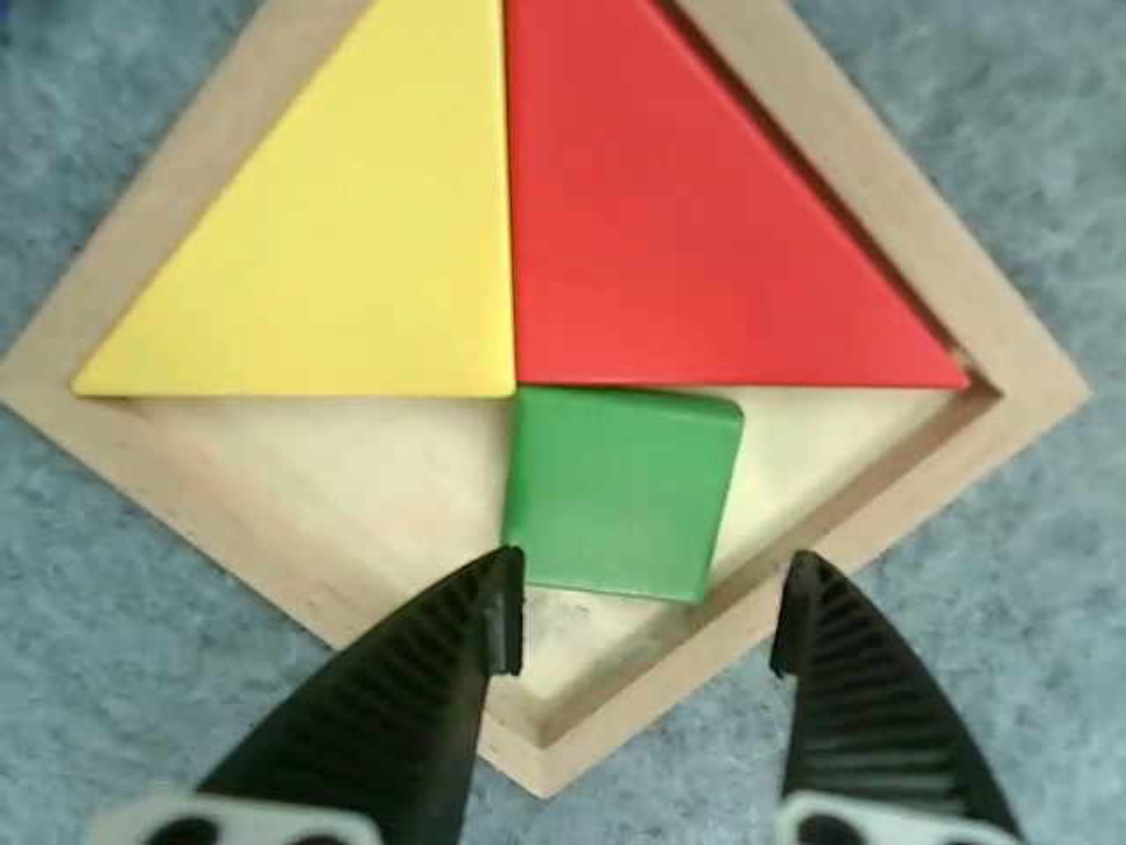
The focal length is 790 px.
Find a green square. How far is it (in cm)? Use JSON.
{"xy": [620, 492], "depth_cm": 12.6}
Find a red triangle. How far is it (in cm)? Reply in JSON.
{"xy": [685, 231], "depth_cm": 11.1}
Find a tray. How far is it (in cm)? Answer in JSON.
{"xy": [984, 425], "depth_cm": 12.1}
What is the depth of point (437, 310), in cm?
11.6
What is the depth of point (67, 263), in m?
0.123
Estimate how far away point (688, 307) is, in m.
0.115
